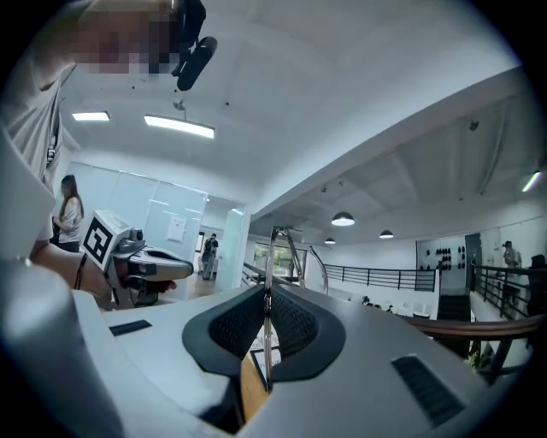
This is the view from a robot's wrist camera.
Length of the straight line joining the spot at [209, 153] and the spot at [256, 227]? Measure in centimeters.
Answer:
403.4
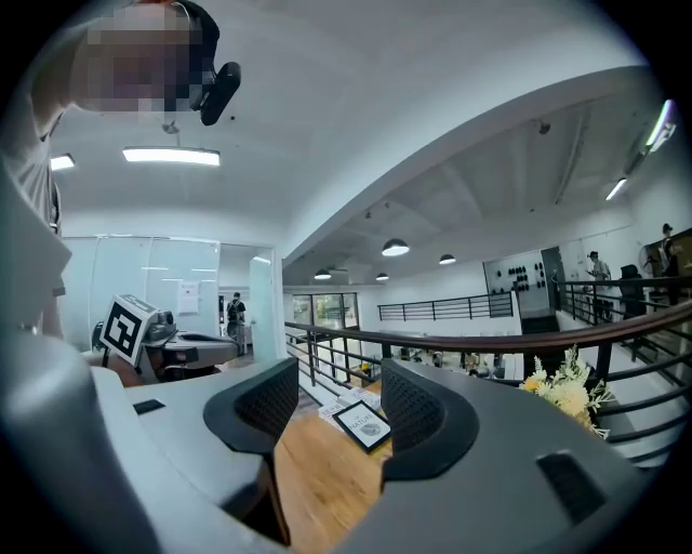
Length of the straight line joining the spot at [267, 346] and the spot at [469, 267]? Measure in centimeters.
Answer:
733.1
